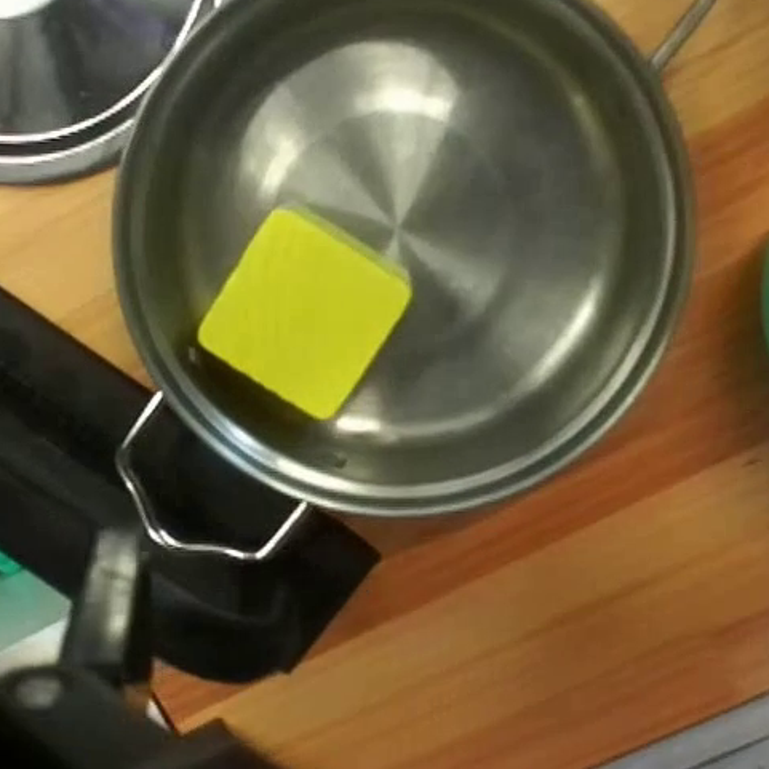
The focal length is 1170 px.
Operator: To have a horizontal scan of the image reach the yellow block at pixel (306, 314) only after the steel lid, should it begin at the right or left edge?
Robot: Left
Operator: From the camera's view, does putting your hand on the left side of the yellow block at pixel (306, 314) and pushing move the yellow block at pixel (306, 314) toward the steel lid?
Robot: No
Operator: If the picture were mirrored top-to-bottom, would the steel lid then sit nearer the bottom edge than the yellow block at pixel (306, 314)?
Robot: Yes
